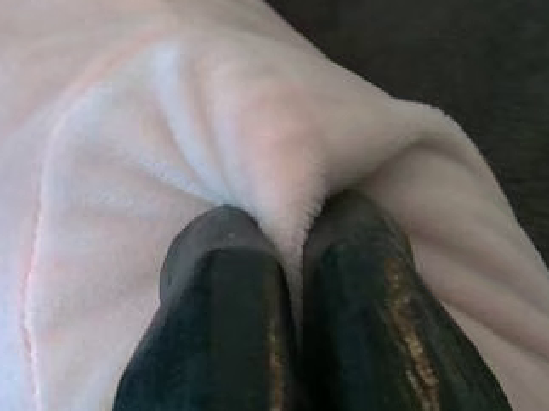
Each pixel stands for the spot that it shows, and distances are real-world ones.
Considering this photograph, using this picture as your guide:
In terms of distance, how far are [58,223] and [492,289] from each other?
2.81 inches

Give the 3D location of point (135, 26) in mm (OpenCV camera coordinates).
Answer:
(-28, -36, 133)

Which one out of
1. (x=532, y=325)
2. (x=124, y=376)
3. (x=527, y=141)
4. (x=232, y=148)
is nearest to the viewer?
(x=124, y=376)

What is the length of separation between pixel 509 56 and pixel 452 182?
0.204 m

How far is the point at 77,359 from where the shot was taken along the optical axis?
103 millimetres

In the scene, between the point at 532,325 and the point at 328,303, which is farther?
the point at 532,325

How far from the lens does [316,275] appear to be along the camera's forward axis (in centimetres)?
7.6

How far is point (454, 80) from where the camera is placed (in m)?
0.301

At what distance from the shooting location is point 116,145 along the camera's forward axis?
111 millimetres

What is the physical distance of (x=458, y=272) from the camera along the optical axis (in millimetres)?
107

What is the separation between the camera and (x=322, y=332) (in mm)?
69

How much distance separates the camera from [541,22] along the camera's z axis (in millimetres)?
288

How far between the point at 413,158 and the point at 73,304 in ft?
0.190

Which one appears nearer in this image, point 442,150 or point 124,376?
point 124,376

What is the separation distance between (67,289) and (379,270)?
5.8cm

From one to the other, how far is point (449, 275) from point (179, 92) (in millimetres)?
50

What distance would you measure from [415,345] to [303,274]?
0.061 feet

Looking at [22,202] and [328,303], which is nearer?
[328,303]

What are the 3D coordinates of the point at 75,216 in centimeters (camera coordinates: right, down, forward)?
(-3.4, 0.2, 11.3)

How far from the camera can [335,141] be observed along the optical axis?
96mm

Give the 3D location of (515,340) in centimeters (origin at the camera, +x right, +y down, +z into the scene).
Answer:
(3.7, 2.1, 11.1)

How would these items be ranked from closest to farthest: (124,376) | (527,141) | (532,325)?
(124,376)
(532,325)
(527,141)

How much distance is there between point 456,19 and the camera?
306mm
